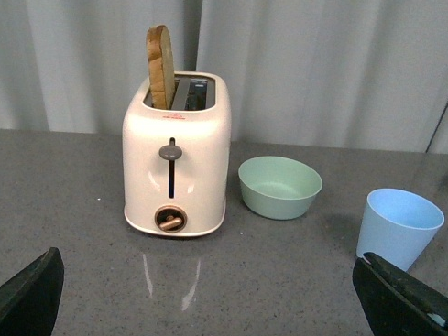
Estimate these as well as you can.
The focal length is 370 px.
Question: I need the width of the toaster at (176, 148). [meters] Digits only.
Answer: 0.121

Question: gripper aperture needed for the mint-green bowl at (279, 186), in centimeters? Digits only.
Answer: 11.4

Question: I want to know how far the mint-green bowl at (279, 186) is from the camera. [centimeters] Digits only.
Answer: 58.2

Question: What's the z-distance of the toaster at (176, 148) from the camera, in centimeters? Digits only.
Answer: 38.3

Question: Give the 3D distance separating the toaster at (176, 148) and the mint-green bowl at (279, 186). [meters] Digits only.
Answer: 0.262

